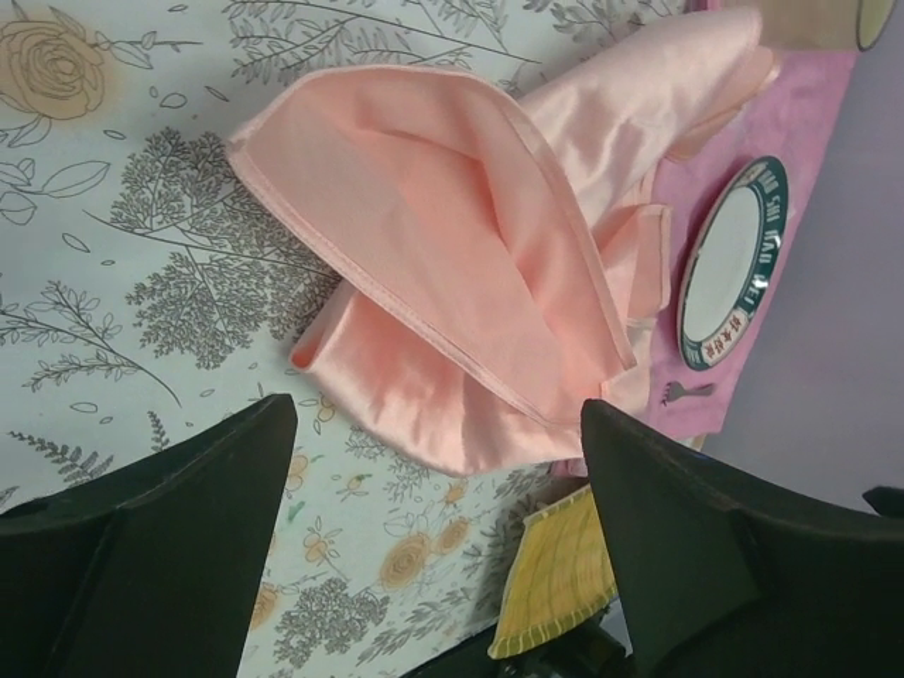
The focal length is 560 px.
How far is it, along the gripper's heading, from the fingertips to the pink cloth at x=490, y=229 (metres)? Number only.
0.13

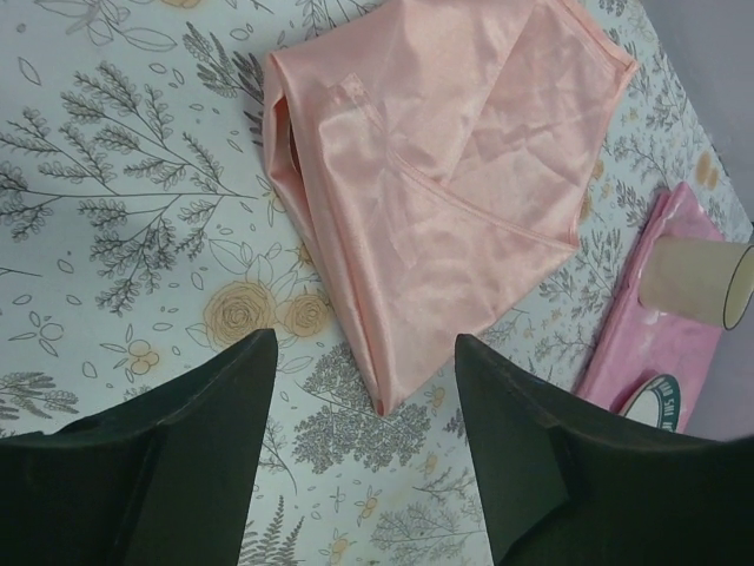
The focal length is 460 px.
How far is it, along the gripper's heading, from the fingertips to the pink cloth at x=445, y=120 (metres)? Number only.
0.19

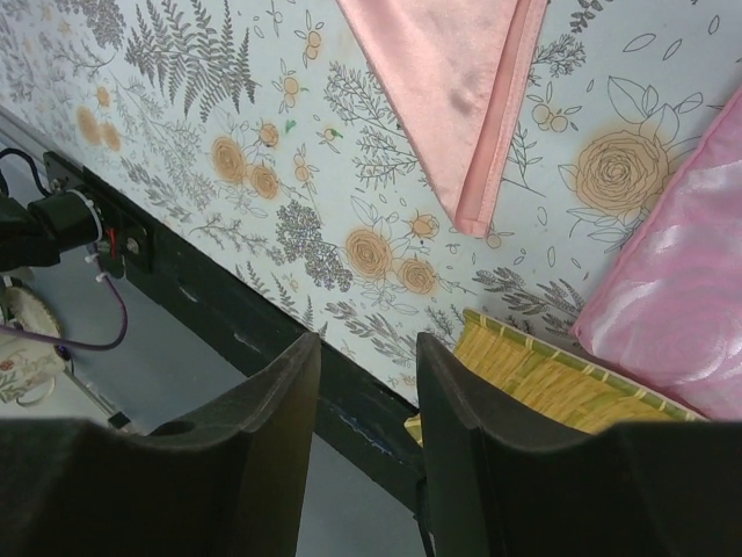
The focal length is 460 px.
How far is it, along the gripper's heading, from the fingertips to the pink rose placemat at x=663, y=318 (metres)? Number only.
0.05

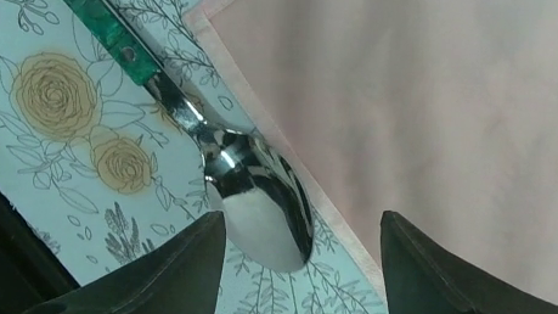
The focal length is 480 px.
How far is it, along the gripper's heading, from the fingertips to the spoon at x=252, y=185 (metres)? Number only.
0.03

